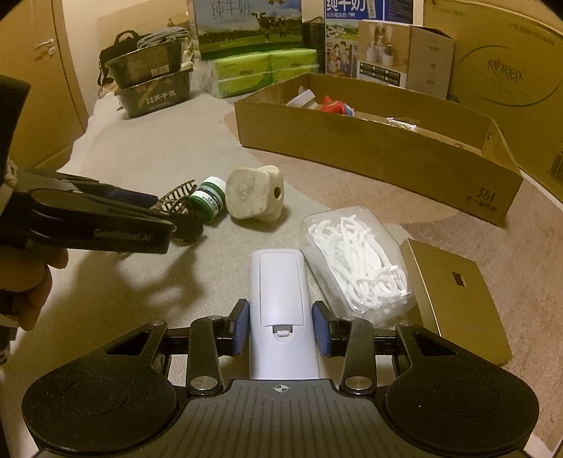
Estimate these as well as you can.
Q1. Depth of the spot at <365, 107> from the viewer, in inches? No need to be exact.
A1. The spot at <365, 107> sits about 16 inches away.

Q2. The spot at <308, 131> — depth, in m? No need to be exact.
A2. 0.27 metres, roughly.

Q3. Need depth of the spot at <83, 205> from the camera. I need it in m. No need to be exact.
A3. 0.11 metres from the camera.

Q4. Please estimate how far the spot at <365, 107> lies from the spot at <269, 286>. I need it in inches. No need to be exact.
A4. roughly 16 inches

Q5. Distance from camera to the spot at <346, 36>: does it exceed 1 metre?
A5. No.

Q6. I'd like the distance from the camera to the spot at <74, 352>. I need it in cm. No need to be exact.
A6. It's 14 centimetres away.

